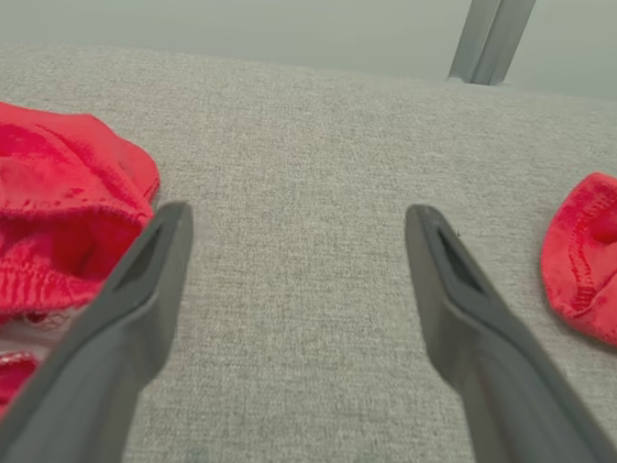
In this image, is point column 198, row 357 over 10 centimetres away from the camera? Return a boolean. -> true
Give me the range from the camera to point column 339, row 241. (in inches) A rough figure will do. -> 9 inches
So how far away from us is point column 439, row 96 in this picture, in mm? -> 351 millimetres
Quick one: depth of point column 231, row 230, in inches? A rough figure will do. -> 8 inches
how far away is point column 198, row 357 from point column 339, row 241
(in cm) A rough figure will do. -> 8 centimetres
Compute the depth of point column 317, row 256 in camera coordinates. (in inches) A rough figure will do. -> 8 inches
